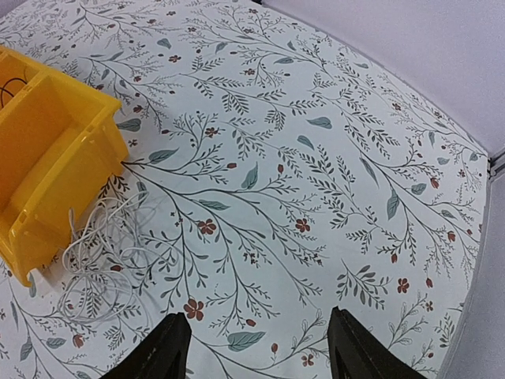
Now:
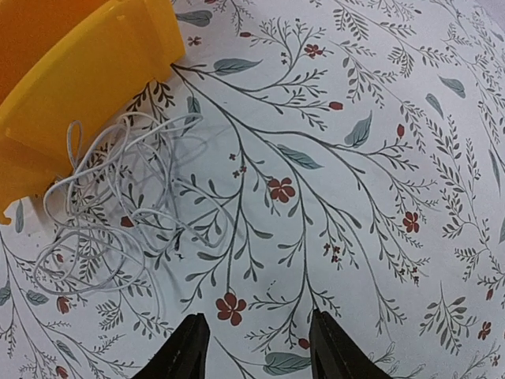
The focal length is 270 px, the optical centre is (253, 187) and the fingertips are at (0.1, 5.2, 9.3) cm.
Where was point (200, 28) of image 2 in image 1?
[135, 133]
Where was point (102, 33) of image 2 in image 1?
[82, 152]
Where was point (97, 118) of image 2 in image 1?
[81, 206]
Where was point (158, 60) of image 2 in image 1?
[113, 161]
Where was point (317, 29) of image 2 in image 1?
[212, 115]
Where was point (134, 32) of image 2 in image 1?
[98, 148]
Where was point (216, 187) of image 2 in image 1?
[167, 234]
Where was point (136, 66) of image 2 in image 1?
[101, 168]
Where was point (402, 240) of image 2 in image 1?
[299, 238]
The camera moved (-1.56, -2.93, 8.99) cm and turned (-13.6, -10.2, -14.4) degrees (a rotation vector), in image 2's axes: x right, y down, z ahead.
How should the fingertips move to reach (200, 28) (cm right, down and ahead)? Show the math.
Same point in image 1: (135, 133)
Lens distortion: too large to triangulate
Depth ≈ 17.7 cm
Right of the camera ≈ -4.0 cm
Down from the camera ≈ -12.0 cm
Offset = (right, down, depth) - fingertips = (-4.0, -12.0, 17.7) - (0.1, 5.2, 9.3) = (-4.1, -17.2, 8.4) cm
Between the fingers? no
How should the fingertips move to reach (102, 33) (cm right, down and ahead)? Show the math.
Same point in image 1: (82, 152)
Lens distortion: large, but it has little effect on this depth
Corrected for the turn = (82, 152) rotated by (13.6, 10.2, 14.4) degrees = (154, 54)
Parallax in x = 154 - 102 = 52 px
Pixels from centre = 154 - 253 = -99 px
Depth = (focal length * move right - pixels from centre * move ahead) / parallax = (270 * (-1.56) - (-99) * 8.99) / 52 = (-421.2 - (-890.01)) / 52 = 468.81 / 52 = 9.0 cm
Right of the camera ≈ -6.5 cm
Down from the camera ≈ -6.6 cm
Offset = (right, down, depth) - fingertips = (-6.5, -6.6, 9.0) - (0.1, 5.2, 9.3) = (-6.6, -11.8, -0.3) cm
Between the fingers? no
